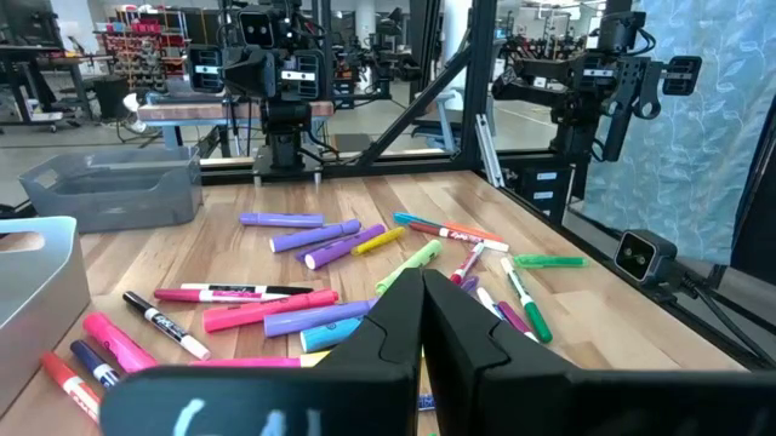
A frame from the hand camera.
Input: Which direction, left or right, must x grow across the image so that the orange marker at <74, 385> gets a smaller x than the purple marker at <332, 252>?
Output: right
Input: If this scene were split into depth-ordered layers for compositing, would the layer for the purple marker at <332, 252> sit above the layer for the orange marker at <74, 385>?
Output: no
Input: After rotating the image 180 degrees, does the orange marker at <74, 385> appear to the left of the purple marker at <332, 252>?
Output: no
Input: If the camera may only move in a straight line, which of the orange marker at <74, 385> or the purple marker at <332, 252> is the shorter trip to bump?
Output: the orange marker
